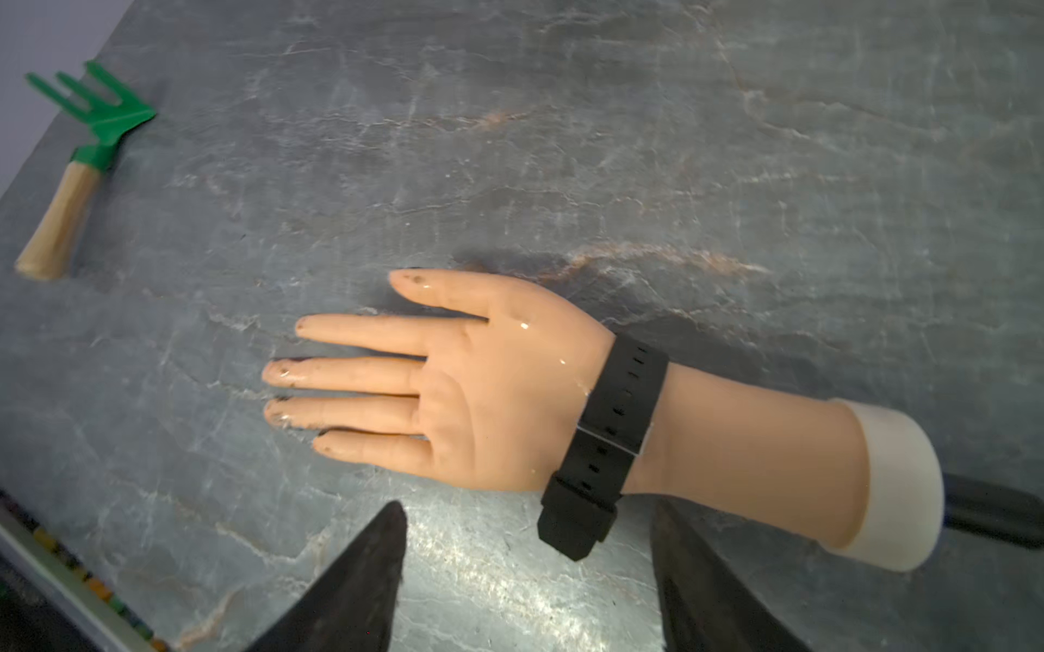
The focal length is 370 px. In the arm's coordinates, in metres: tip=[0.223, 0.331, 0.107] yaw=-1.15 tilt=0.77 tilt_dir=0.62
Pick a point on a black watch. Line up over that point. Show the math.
Black watch: pixel (582, 494)
Where the gripper would land: (546, 502)
Offset right in the image: about 0.012 m
Offset up in the image: about 0.003 m
Image right, in the arm's axes = (cos(yaw), sin(yaw)) = (cos(-1.15), sin(-1.15)) = (0.408, -0.913)
Image up, in the arm's axes = (-sin(yaw), cos(yaw)) = (0.913, 0.408)
Move = offset right * image right + offset up * image up = 0.012 * (0.408, -0.913) + 0.003 * (0.913, 0.408) = (0.008, -0.010) m
Goal = tip + move = (0.223, 0.331) + (0.008, -0.010) = (0.231, 0.321) m
Distance to move = sqrt(0.008^2 + (-0.010)^2) = 0.013 m
Lined up already (within 0.02 m)? 0.013 < 0.02, so yes
